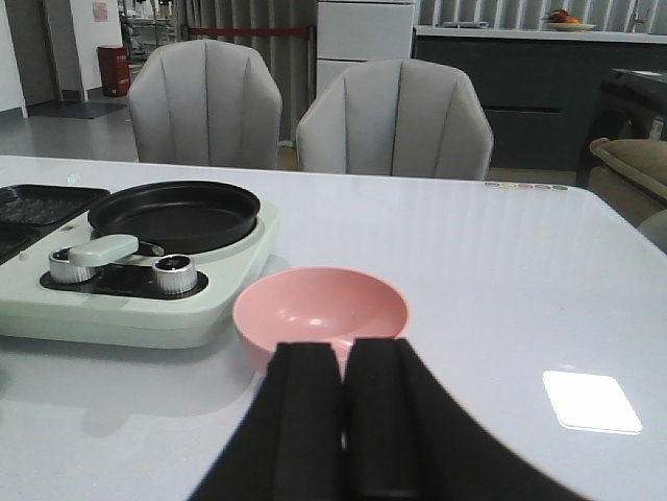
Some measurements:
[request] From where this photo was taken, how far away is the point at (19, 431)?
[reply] 34.6 centimetres.
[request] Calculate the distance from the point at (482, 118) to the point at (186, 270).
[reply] 99.2 centimetres.
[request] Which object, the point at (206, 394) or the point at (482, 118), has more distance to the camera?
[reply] The point at (482, 118).
